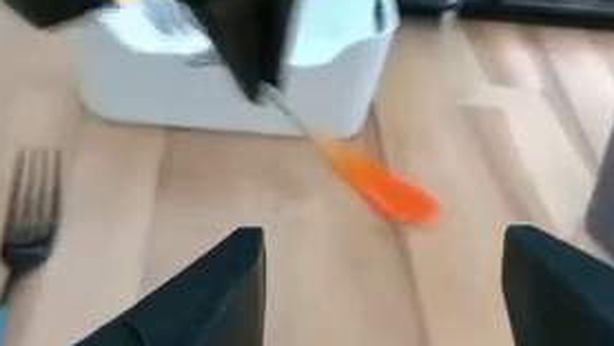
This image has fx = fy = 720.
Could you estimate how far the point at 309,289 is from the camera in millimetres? 362
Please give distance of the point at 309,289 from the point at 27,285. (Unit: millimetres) 134
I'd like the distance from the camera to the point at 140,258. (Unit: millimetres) 364
